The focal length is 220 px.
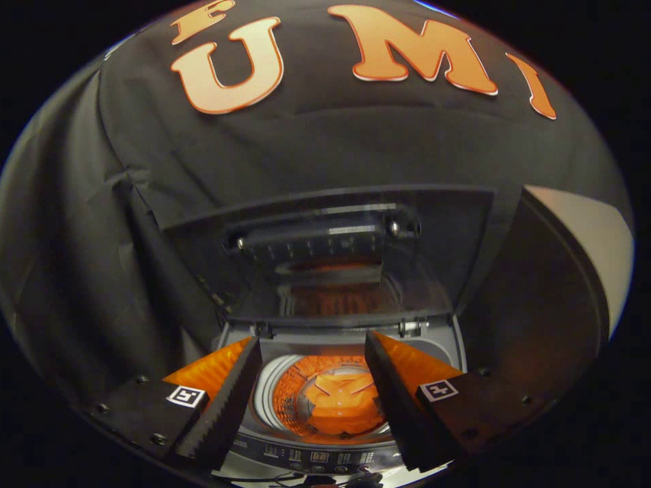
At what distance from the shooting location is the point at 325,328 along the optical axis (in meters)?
0.335

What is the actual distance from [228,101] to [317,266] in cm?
50.9

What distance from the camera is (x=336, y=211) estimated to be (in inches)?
7.61

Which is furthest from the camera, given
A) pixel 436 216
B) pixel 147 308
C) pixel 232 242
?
pixel 147 308

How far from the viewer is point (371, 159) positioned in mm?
480

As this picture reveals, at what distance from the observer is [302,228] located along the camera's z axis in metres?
0.203

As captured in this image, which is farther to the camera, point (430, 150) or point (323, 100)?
point (430, 150)

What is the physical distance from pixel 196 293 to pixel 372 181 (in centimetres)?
78.2

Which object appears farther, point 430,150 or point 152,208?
point 152,208

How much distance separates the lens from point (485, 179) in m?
0.453

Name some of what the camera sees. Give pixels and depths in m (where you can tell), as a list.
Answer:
- lid [325, 257]: 0.225 m
- clothes [342, 403]
- control panel [312, 457]
- washing machine [447, 346]

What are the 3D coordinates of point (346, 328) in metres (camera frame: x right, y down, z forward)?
(0.035, 0.156, 0.329)

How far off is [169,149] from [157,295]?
1.860ft

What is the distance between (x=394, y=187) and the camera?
178mm

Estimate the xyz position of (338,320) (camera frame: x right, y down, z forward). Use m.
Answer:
(0.021, 0.132, 0.313)

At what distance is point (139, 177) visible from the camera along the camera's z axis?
0.435 metres

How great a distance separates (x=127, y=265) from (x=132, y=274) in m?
0.038

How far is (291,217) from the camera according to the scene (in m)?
0.198
